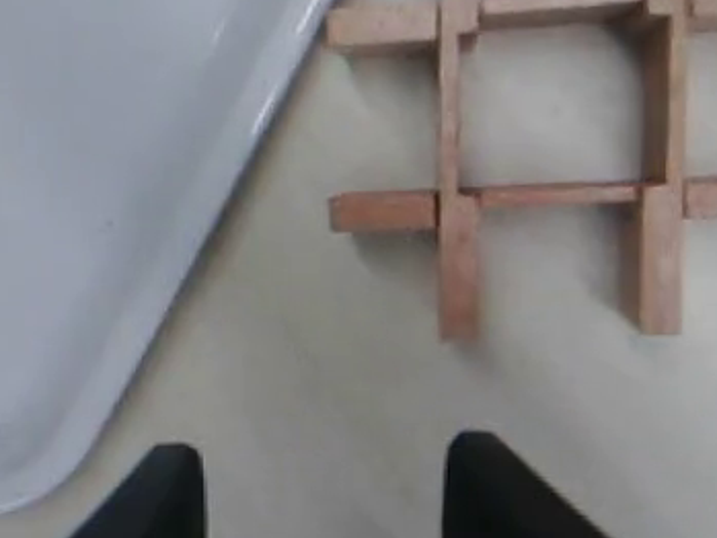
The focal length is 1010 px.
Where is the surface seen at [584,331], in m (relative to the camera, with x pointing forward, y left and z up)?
(0.193, -0.042, -0.012)

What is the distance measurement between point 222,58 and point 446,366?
0.238 ft

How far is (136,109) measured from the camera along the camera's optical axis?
0.20m

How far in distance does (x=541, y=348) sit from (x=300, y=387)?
47 millimetres

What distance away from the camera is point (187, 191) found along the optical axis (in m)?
0.19

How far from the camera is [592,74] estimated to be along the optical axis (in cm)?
19.0

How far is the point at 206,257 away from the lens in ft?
0.65

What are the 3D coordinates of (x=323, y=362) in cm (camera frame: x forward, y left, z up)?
(19.7, 0.7, -1.8)

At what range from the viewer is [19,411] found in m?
0.20

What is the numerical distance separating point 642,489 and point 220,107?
107mm

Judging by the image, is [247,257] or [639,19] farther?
[247,257]

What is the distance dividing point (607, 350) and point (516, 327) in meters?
0.02

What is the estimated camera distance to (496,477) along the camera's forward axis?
0.10 m

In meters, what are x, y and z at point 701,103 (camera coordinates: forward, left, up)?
(0.189, -0.061, 0.030)

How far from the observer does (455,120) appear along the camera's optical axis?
0.17 meters

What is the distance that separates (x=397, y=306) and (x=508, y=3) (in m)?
0.06

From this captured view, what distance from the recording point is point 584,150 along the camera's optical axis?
191 millimetres

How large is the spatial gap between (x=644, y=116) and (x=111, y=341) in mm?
108

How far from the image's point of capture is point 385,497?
0.20 m

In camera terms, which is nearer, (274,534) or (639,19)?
(639,19)
